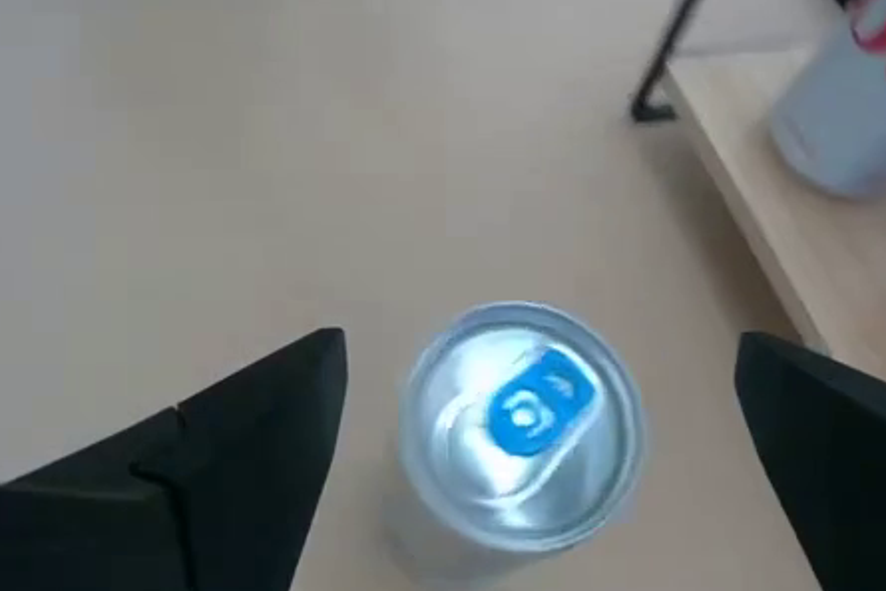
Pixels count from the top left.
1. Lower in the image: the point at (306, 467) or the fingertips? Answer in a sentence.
The point at (306, 467) is lower in the image.
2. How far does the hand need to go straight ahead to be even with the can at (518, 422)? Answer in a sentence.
Moving straight along its axis, the tool tip reaches the level of the can at (518, 422) after 1.9 cm.
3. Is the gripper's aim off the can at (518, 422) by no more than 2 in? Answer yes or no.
Yes.
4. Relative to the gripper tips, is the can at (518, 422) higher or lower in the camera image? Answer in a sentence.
In the camera image, the can at (518, 422) appears lower than the gripper tips.
